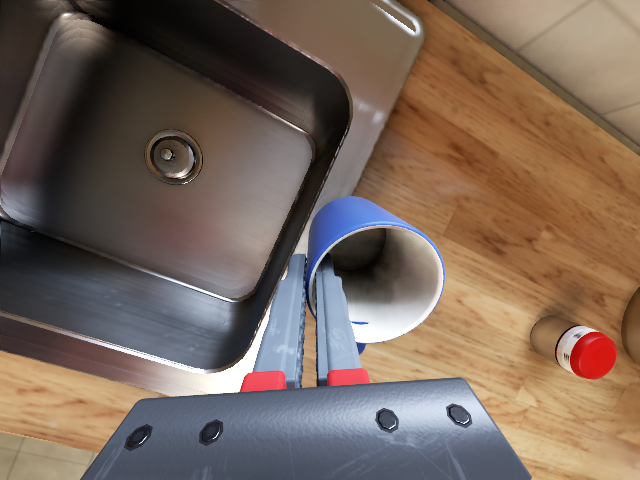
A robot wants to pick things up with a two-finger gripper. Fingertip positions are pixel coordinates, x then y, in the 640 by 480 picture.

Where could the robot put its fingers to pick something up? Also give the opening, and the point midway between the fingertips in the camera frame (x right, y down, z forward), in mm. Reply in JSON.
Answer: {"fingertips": [[554, 372], [583, 317]], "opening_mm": 83, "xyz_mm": [332, 140, 307]}

